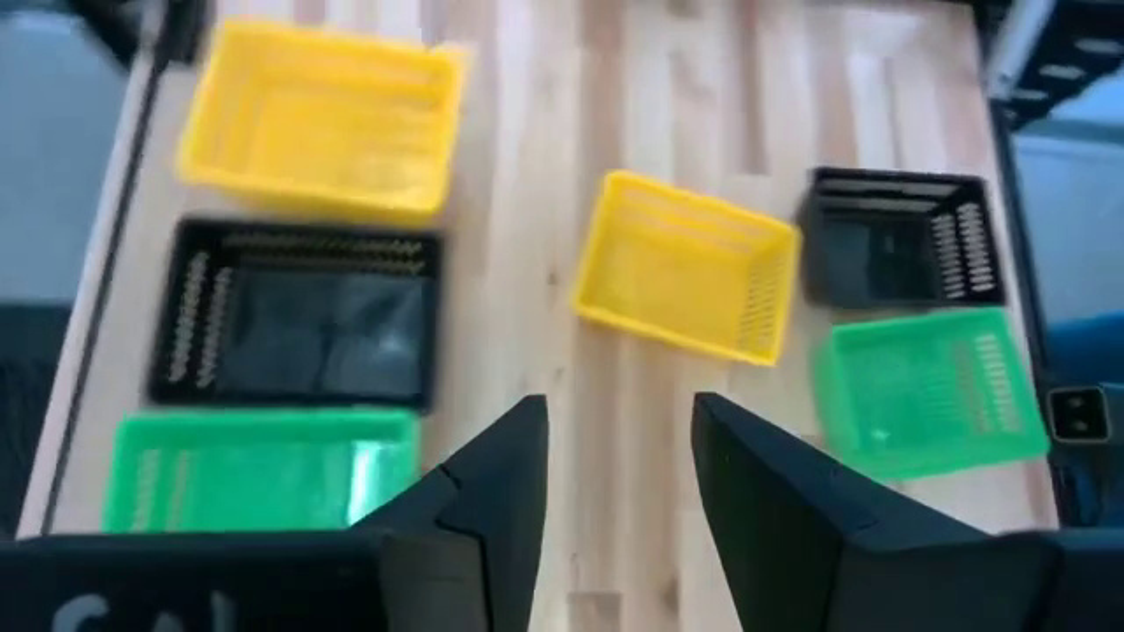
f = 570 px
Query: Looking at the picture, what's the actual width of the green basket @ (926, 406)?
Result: 6 in or so.
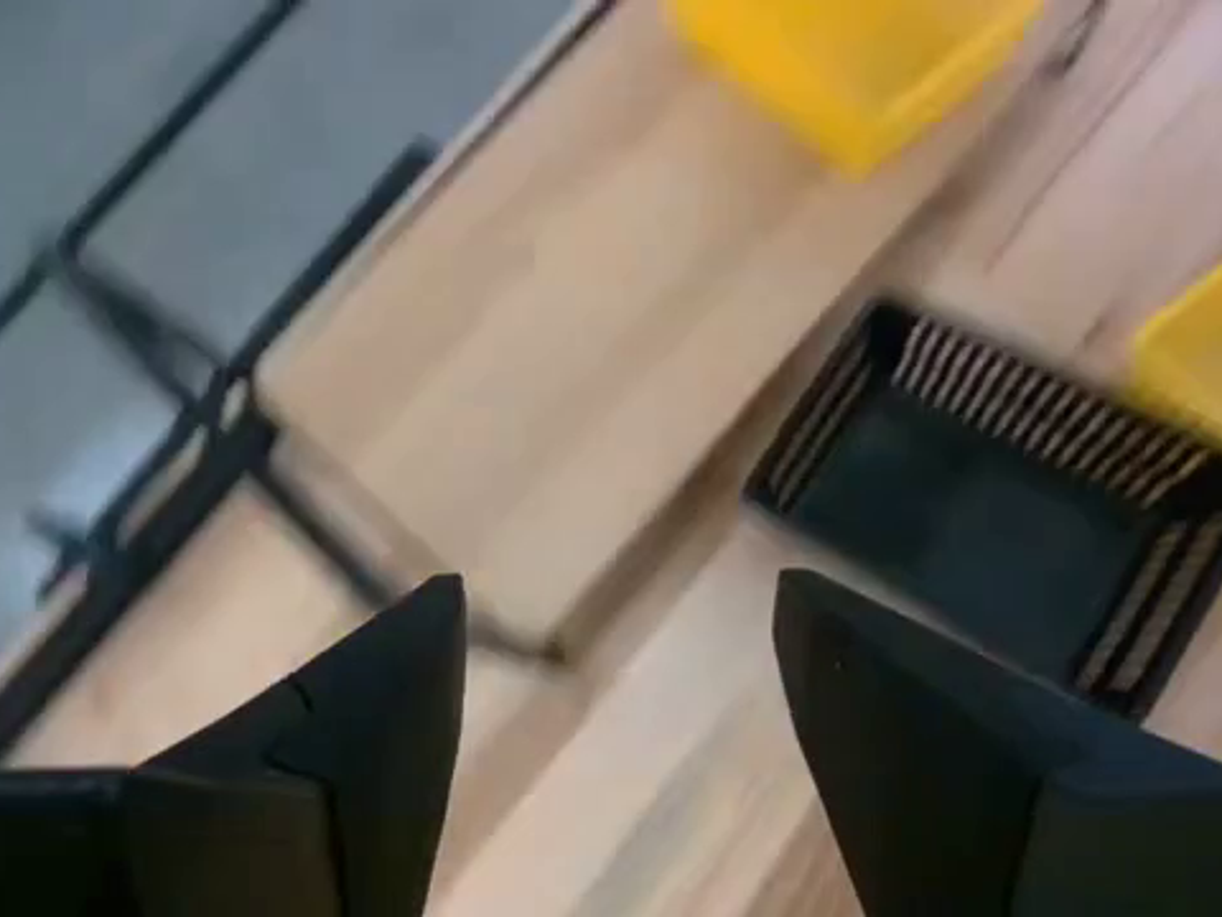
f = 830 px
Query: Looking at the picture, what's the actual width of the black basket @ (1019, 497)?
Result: 4 in or so.
